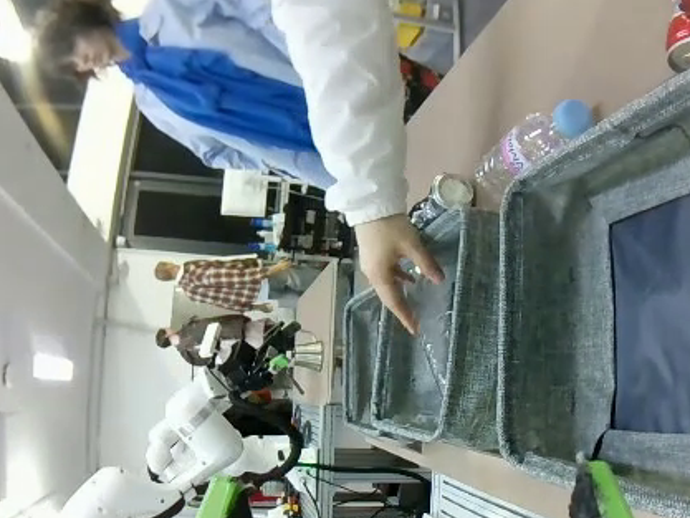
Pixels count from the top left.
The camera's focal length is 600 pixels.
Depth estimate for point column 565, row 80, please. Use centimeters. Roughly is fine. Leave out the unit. 55
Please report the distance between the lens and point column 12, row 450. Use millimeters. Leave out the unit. 3340
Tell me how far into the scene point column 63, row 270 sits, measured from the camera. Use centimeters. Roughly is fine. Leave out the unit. 462
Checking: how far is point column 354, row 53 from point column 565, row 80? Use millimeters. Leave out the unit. 208
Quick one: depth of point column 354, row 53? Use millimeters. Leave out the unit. 562
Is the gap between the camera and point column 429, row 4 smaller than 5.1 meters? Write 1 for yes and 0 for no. 1
